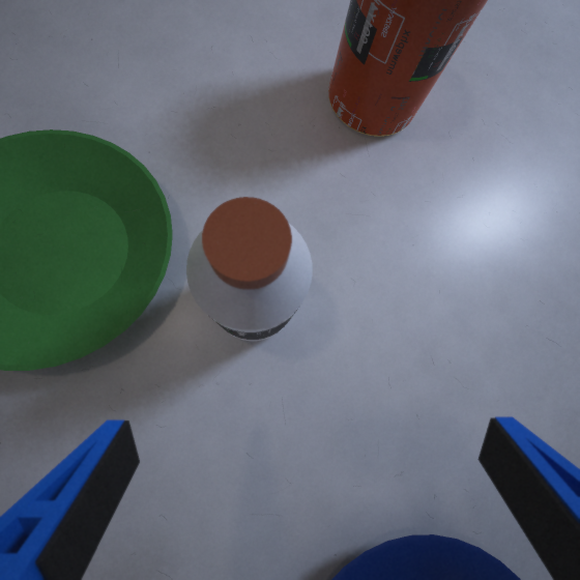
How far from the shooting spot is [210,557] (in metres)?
0.181

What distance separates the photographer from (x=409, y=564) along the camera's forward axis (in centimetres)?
17.9

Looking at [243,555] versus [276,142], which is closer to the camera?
[243,555]

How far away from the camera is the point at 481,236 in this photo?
0.243 meters

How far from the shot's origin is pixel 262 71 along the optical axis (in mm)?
257

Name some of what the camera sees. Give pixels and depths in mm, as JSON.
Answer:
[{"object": "plate", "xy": [75, 245], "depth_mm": 209}, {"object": "can", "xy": [395, 59], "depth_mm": 188}, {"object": "bottle", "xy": [249, 265], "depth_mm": 104}]

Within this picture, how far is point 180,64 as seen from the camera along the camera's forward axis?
252 millimetres

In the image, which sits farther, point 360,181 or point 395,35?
point 360,181

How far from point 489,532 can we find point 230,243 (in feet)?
0.787

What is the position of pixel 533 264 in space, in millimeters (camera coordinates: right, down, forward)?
(187, -19, 242)

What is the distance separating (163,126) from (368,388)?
242 millimetres

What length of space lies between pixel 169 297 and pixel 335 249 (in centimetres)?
12.0

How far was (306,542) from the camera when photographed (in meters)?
0.187

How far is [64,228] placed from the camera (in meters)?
0.211

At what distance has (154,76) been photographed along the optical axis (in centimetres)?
24.7

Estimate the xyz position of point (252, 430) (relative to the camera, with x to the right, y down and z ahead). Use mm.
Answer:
(-24, 88, 198)

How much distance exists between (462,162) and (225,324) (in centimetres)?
23.9

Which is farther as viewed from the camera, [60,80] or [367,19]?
[60,80]
